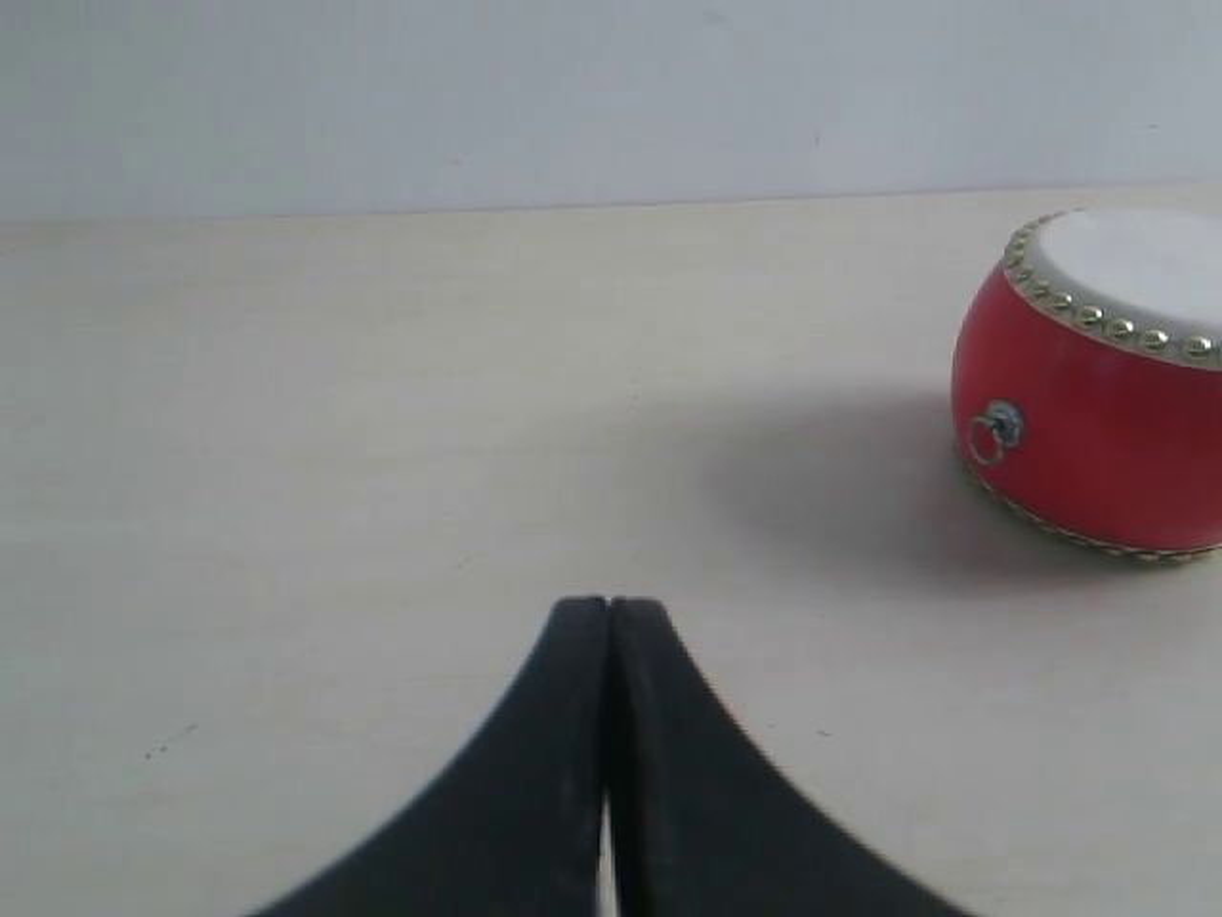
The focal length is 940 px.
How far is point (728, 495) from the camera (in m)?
0.399
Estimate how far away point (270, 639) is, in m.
0.335
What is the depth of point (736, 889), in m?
0.061
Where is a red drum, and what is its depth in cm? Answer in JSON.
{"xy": [1096, 409], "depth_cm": 32.5}
